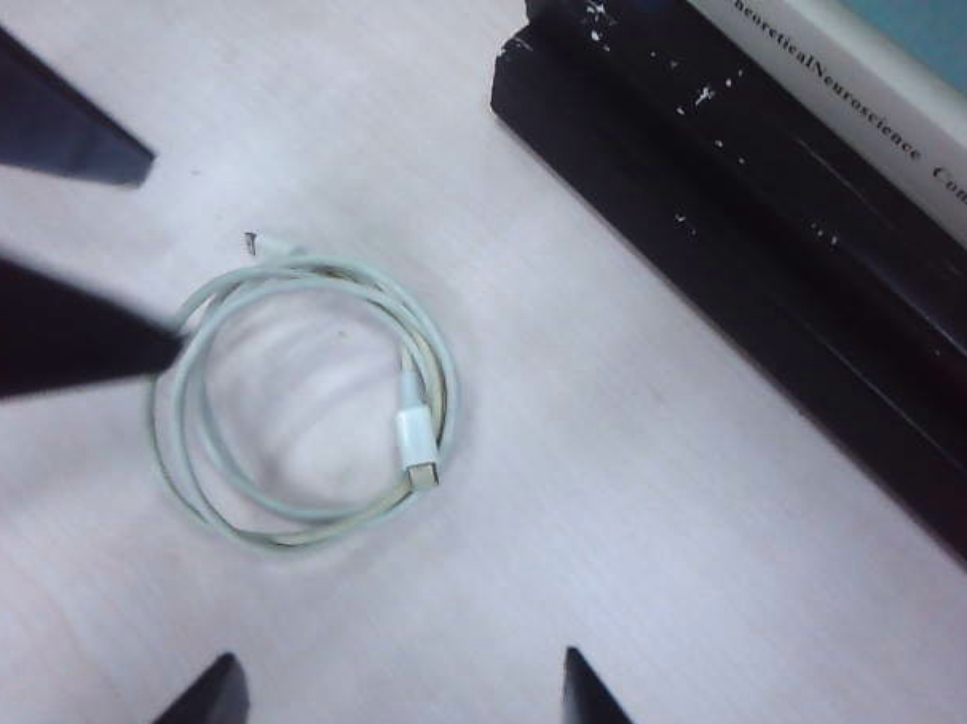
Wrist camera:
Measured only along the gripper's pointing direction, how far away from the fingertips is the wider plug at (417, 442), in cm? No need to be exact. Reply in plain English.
The wider plug at (417, 442) lies ahead of the gripper tips, along the gripper axis, by 11 cm.
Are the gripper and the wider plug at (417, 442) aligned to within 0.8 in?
No
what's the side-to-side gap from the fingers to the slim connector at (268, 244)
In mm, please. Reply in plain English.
Lining my fingers up with the slim connector at (268, 244) takes a sideways move of 60 mm to the left.
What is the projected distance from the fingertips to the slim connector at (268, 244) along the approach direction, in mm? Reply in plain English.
The approach depth from the fingertips to the slim connector at (268, 244) is about 154 mm.
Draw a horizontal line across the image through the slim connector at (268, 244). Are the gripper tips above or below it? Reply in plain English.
In the image, the gripper tips are below the slim connector at (268, 244).
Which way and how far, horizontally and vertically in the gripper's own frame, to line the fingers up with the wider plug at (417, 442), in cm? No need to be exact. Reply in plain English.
The sideways and vertical offset from the gripper's axis to the wider plug at (417, 442) is 1 cm to the left and 4 cm down.
